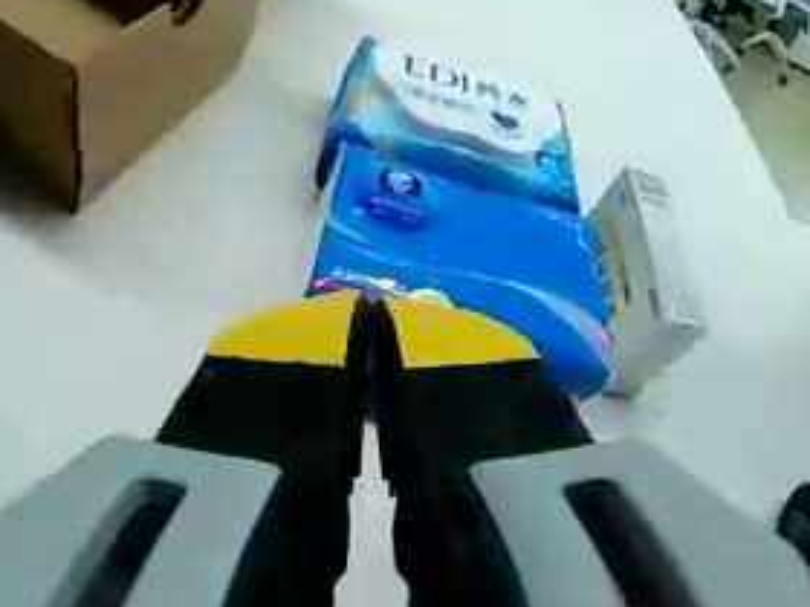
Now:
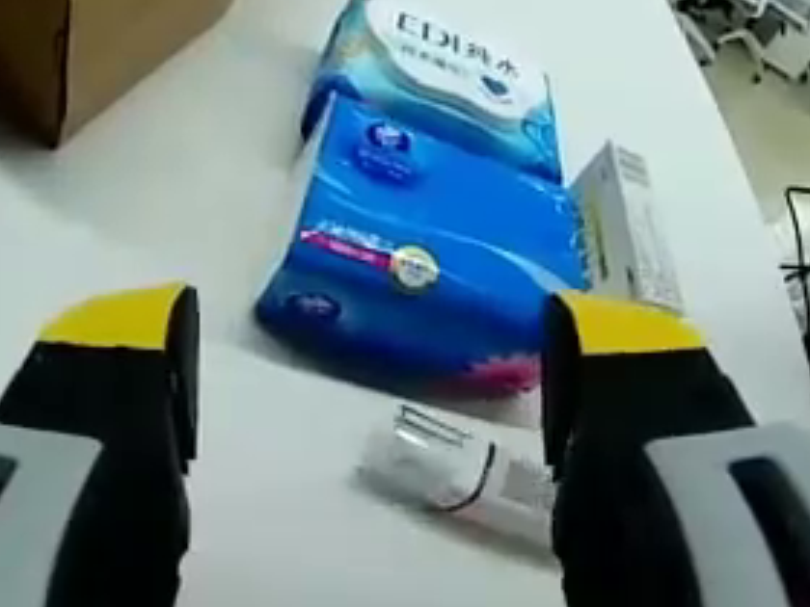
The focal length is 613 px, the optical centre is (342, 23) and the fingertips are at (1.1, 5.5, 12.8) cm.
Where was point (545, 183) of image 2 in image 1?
[562, 213]
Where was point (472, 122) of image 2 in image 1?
[485, 160]
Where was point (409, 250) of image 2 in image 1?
[424, 291]
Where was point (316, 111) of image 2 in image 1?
[329, 160]
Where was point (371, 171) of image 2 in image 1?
[384, 217]
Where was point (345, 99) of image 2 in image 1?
[356, 147]
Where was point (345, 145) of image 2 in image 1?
[357, 193]
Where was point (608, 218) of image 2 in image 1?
[629, 243]
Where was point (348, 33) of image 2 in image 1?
[357, 80]
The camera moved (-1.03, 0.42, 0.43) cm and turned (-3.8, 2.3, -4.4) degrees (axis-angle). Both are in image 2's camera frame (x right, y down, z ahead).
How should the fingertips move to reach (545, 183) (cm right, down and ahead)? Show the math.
Match in image 1: (562, 213)
Lens distortion: too large to triangulate
Depth ≈ 28.4 cm
Right of the camera ≈ 10.0 cm
Down from the camera ≈ 7.9 cm
Offset = (right, down, depth) − fingertips = (10.0, 7.9, 28.4) − (1.1, 5.5, 12.8) = (8.9, 2.4, 15.6) cm
Between the fingers? no
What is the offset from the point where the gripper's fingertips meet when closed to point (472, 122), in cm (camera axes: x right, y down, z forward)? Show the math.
Match in image 1: (485, 160)
Lens distortion: small
Corrected for the turn = (485, 160) rotated by (3.8, -2.3, 4.4) degrees = (449, 126)
Parallax in x = 449 − 472 = -23 px
Pixels from centre = 449 − 342 = 107 px
Depth = (focal length × move right − pixels from centre × move ahead) ÷ parallax = (613 × (-1.03) − 107 × 0.43) ÷ (-23) = (-631.39 − 46.01) ÷ (-23) = -677.4 ÷ (-23) = 29.5 cm
Right of the camera ≈ 6.4 cm
Down from the camera ≈ 4.9 cm
Offset = (right, down, depth) − fingertips = (6.4, 4.9, 29.5) − (1.1, 5.5, 12.8) = (5.3, -0.6, 16.7) cm
Between the fingers? no
